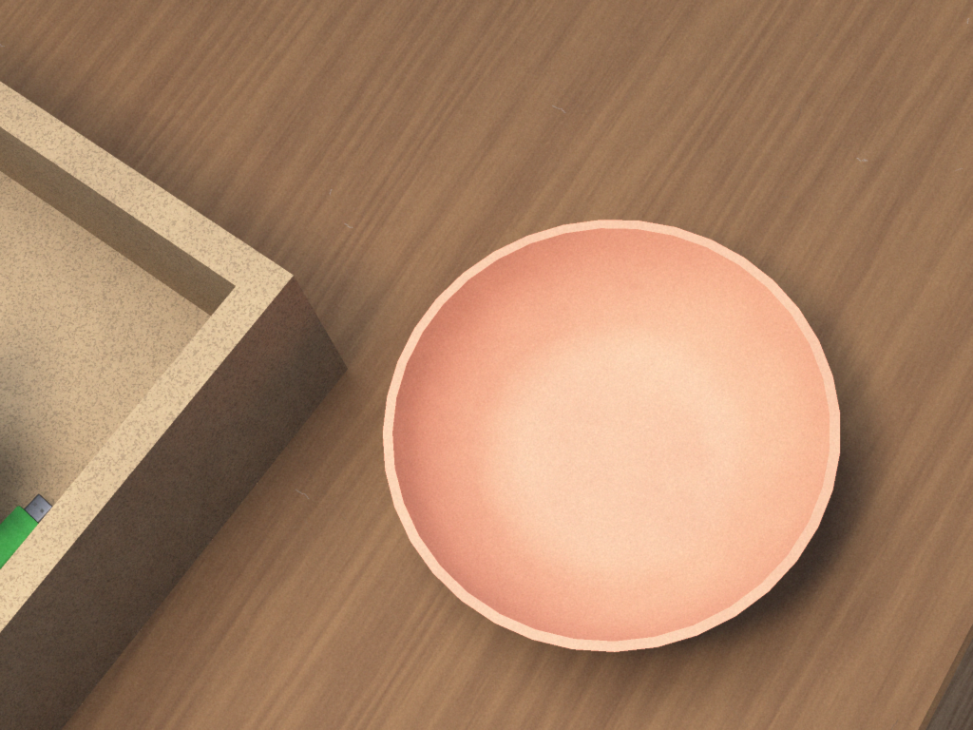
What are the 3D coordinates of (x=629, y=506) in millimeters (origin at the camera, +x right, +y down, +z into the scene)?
(45, 45, 466)

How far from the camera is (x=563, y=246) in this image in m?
0.473

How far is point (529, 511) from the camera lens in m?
0.470

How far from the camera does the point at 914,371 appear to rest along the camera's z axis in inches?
18.70

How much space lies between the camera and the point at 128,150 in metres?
0.544

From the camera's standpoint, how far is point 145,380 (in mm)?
505

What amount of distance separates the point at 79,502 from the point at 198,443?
1.61 inches

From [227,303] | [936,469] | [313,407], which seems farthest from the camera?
[313,407]

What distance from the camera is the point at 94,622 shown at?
0.446 meters

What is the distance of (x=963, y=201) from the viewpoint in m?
0.495

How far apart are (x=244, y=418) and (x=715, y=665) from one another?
0.536 ft

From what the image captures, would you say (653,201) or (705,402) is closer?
(705,402)

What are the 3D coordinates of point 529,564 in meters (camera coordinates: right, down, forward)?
(0.013, 0.062, 0.458)

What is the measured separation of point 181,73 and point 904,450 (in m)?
0.296

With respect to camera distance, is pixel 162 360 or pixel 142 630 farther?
pixel 162 360

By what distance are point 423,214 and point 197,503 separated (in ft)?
0.432

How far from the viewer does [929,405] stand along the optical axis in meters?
0.470
